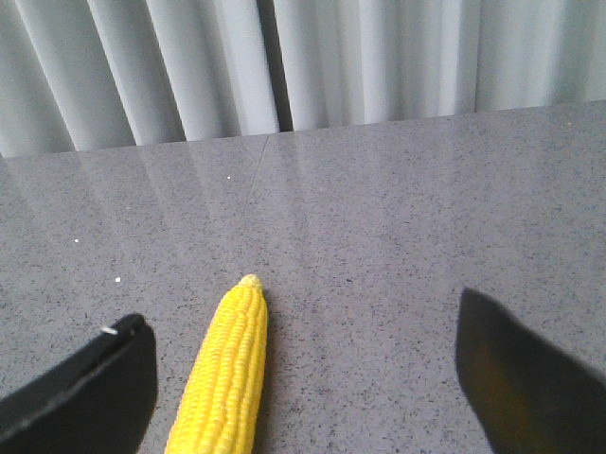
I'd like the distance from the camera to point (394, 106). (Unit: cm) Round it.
About 72cm.
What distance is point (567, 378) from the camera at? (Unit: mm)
About 79mm.
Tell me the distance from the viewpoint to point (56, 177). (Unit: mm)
About 702mm.
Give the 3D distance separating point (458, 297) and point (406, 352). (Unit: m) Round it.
About 0.07m.
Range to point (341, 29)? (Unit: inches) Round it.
About 26in.
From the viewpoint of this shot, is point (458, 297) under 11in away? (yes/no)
No.
